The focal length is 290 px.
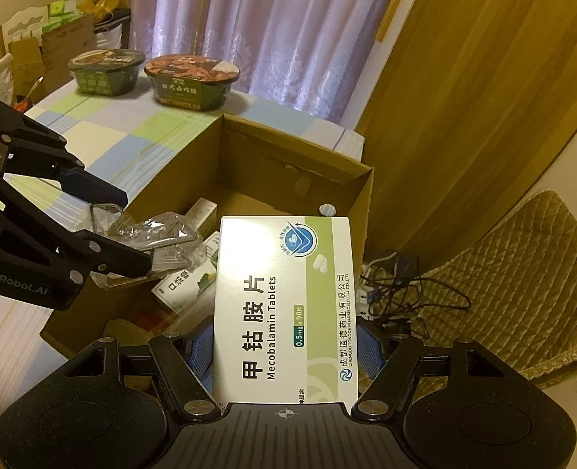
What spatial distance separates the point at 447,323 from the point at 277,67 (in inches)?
55.03

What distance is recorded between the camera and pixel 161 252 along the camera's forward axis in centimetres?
16.8

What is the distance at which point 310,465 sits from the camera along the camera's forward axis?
0.038m

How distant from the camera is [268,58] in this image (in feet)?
4.497

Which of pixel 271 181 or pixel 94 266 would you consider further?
pixel 271 181

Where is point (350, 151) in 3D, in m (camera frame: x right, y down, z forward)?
(0.133, -0.179, 0.614)

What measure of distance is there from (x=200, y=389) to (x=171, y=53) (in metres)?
1.763

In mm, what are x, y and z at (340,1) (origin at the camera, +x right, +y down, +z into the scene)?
(240, -1070, 1035)

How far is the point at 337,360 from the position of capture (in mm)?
122

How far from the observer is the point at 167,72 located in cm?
50.1

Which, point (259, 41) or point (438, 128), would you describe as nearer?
point (438, 128)

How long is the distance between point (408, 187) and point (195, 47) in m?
1.324

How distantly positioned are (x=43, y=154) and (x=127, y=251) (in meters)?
0.083

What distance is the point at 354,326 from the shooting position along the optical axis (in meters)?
0.128

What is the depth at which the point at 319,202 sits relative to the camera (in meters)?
0.426

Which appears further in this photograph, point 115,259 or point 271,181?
point 271,181

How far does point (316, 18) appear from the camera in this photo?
1.133 meters

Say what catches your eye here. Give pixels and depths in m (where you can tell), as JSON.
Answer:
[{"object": "instant noodle bowl", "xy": [193, 81], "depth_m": 0.509}, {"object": "open cardboard box", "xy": [247, 143], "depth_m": 0.385}, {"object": "quilted chair", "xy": [524, 270], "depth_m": 0.486}, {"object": "clear plastic case", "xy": [160, 238]}]
